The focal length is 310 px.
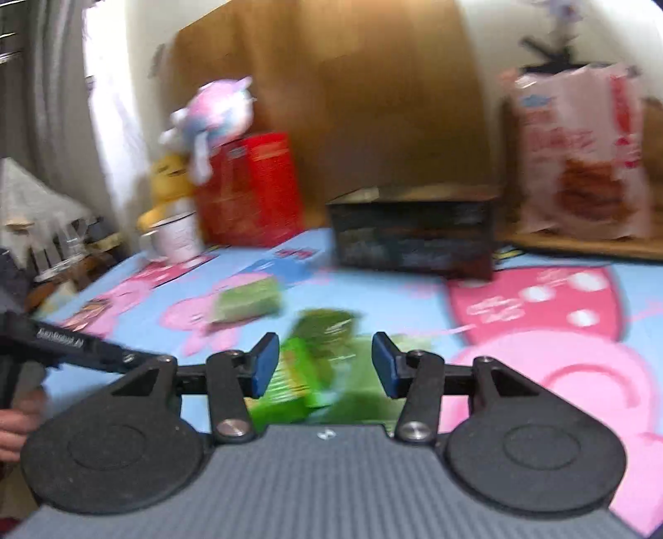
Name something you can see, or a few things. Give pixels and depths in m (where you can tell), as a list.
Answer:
- white mug [174, 241]: 0.538 m
- red box [253, 191]: 0.491 m
- pink snack bag [580, 158]
- brown cardboard panel [352, 104]: 0.465 m
- dark open box [414, 236]: 0.303 m

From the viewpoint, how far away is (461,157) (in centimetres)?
42.8

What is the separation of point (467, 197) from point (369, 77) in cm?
29.0

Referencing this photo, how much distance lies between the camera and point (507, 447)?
44mm

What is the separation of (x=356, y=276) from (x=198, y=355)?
0.192 meters

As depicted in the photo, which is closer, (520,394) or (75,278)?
(520,394)

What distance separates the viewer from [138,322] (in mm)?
349

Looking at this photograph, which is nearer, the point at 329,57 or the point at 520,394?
the point at 520,394

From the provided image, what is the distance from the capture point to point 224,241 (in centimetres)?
59.0

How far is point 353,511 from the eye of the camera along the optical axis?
3.5cm

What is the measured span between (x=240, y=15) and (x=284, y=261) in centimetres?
51.9

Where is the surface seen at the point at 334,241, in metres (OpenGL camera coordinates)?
(0.010, 0.026, -0.371)

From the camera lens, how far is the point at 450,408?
0.148 meters

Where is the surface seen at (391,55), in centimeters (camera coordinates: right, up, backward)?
(10.2, 32.2, -39.2)

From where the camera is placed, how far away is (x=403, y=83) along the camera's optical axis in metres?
0.406

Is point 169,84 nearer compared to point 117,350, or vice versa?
point 117,350

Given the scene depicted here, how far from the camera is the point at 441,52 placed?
352 millimetres

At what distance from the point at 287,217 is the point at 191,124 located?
0.251 meters
